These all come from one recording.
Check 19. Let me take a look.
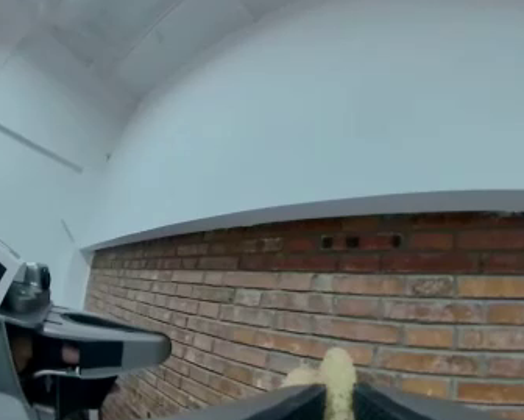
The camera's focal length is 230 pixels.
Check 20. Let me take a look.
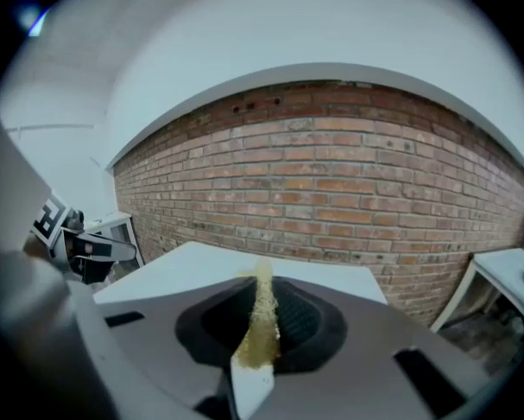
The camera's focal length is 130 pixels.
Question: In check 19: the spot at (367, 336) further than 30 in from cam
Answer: No.

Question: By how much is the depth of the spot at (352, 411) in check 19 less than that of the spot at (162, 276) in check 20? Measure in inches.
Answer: 10.7 in.

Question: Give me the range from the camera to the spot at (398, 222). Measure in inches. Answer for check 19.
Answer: 20.6 in.

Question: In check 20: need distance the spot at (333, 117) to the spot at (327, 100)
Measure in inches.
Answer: 3.1 in.

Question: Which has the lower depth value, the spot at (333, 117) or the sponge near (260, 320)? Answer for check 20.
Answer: The sponge near (260, 320).

